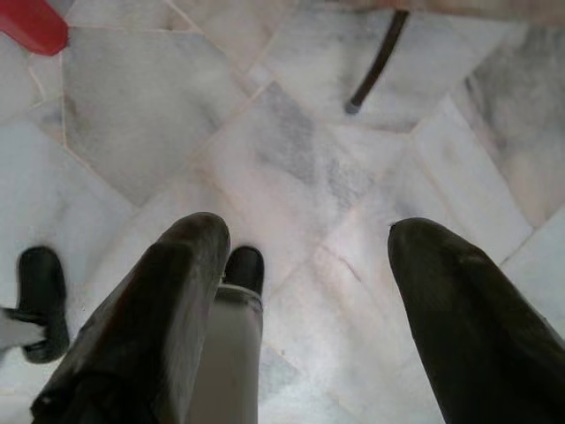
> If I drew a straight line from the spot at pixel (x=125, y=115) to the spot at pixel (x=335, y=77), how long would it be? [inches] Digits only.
15.0
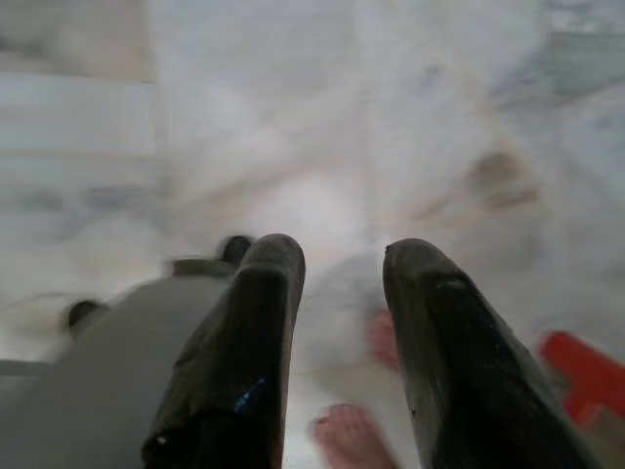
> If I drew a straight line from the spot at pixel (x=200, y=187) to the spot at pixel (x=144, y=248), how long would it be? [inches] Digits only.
5.1
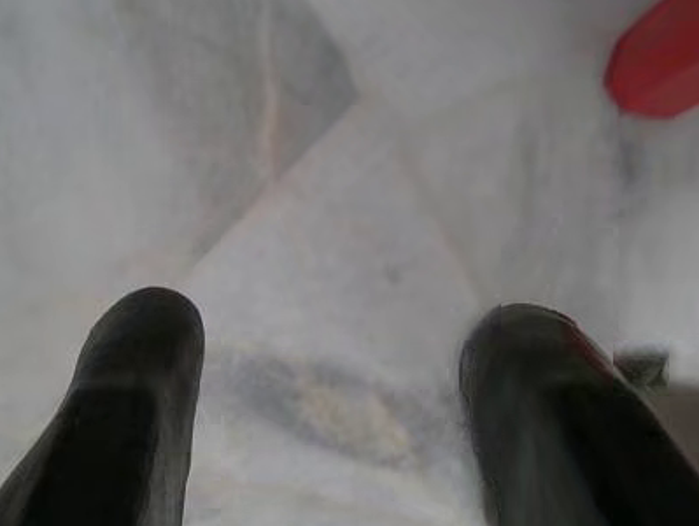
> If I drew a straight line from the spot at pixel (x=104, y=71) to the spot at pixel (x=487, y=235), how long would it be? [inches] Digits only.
14.9
